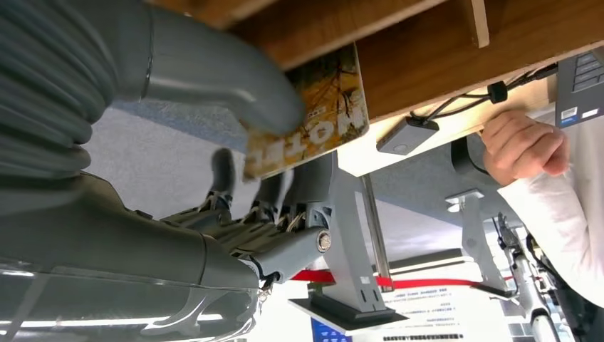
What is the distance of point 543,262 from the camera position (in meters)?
1.689

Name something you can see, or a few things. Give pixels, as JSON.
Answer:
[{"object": "printed card", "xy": [310, 117]}]

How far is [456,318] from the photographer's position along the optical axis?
756.5 cm

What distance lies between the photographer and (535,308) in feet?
5.153
